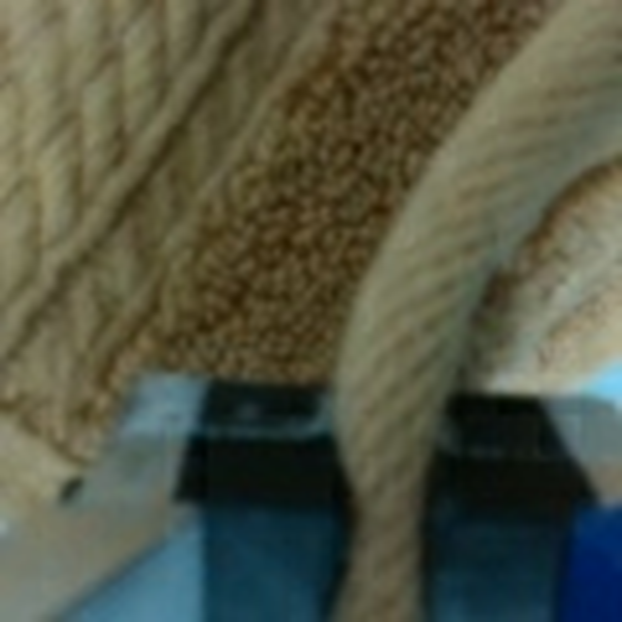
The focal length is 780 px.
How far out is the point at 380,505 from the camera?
7.0 centimetres

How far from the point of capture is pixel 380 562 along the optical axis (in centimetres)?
7.0

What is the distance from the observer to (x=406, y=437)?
3.07 inches

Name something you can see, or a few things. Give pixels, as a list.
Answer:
- towel (298, 194)

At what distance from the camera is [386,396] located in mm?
79

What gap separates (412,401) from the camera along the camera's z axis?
0.258 ft

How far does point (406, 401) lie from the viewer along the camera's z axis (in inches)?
3.10

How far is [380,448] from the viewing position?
0.078 meters

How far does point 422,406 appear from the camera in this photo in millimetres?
79

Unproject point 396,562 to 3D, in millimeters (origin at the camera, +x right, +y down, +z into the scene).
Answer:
(5, 20, 70)
